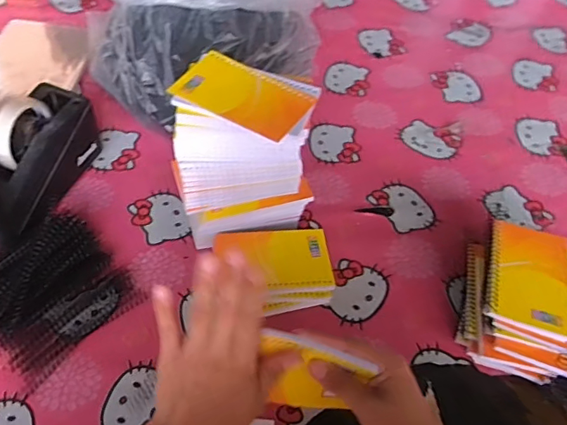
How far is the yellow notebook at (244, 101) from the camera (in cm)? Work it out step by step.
Endpoints: (182, 75), (307, 120)
Real size ≈ 13.2 cm
Size in the image = √((307 - 182)² + (120 - 75)²) = 133 px
Focal length ≈ 490 px
Distance from the camera = focal length · real size / size in the image = 490 · 13.2 / 133 = 48.6 cm
